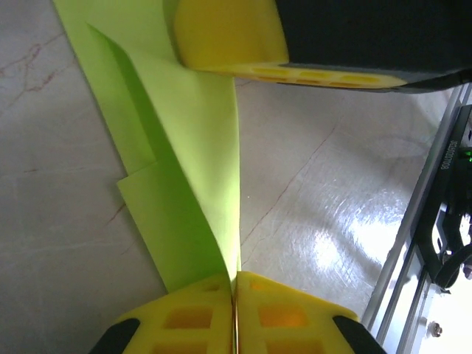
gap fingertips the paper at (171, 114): 5.7 cm
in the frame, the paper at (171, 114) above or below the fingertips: above
